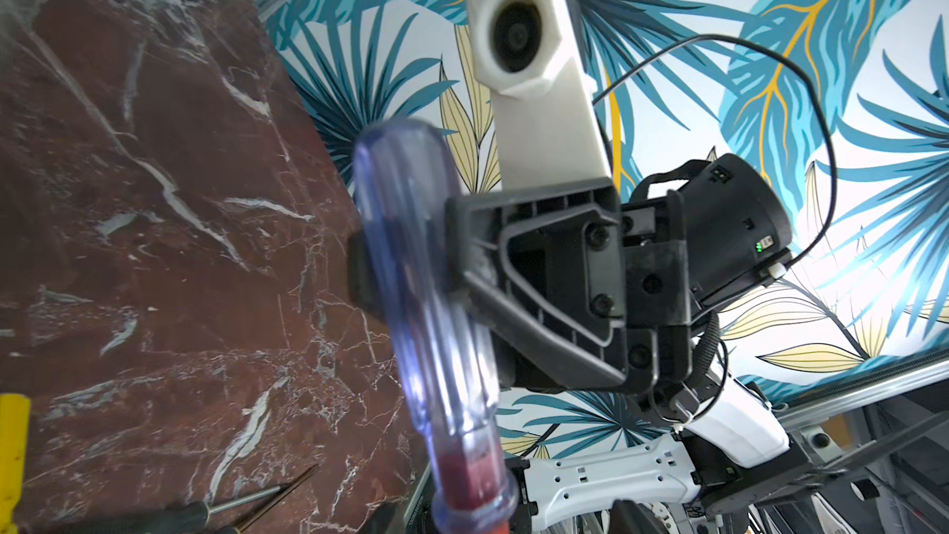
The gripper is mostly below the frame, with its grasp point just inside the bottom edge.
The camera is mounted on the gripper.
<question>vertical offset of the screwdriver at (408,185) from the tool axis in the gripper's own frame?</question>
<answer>up 7.8 cm</answer>
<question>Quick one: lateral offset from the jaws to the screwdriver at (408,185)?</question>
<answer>left 1.8 cm</answer>
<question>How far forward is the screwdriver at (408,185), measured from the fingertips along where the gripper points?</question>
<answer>0.6 cm</answer>
